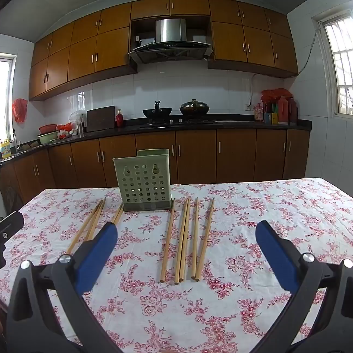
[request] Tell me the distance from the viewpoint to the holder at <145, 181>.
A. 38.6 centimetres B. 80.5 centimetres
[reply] A
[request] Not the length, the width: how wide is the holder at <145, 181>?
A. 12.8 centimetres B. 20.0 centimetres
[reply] A
